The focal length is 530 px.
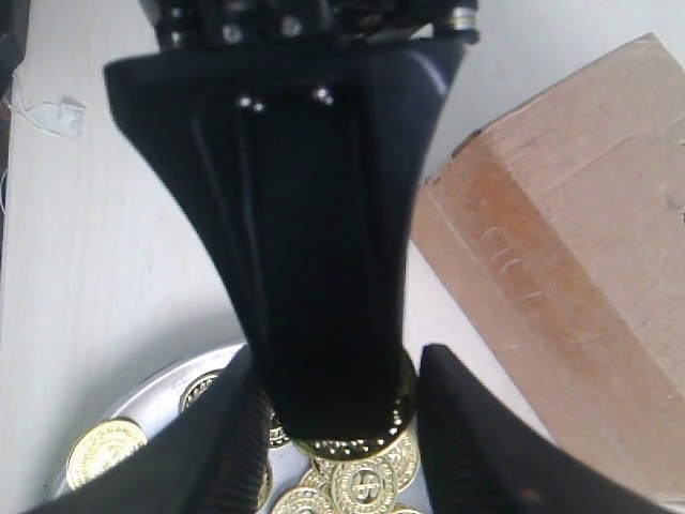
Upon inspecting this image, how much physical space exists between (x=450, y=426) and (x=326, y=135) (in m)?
0.05

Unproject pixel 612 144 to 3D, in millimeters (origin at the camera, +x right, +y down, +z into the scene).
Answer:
(126, -43, 247)

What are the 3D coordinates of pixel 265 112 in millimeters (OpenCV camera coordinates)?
(-10, -17, 72)

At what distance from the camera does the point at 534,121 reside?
24.1cm

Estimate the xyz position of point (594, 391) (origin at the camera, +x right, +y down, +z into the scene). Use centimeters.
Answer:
(11.8, 7.2, 24.7)

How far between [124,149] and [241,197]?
0.826ft

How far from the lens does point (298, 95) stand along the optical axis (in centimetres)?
7.1

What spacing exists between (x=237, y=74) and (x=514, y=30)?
393 millimetres

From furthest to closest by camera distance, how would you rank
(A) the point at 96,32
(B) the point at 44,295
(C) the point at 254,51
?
(A) the point at 96,32, (B) the point at 44,295, (C) the point at 254,51

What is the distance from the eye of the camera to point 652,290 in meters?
0.22

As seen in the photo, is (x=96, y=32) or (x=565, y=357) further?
(x=96, y=32)

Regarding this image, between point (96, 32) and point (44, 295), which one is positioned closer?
point (44, 295)

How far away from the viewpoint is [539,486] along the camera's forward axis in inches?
2.61

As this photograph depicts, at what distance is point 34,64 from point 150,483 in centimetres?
31.0

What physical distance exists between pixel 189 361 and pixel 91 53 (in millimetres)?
194

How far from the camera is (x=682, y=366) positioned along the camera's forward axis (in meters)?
0.21

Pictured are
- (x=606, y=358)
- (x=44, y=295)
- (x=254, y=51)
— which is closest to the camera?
(x=254, y=51)

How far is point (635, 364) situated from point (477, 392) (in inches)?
6.40

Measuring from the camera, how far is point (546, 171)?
9.15 inches

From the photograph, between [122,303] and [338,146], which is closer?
[338,146]

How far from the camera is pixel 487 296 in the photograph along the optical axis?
0.28 metres

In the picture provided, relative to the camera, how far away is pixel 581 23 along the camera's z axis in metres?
0.43

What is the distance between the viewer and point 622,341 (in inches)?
8.70
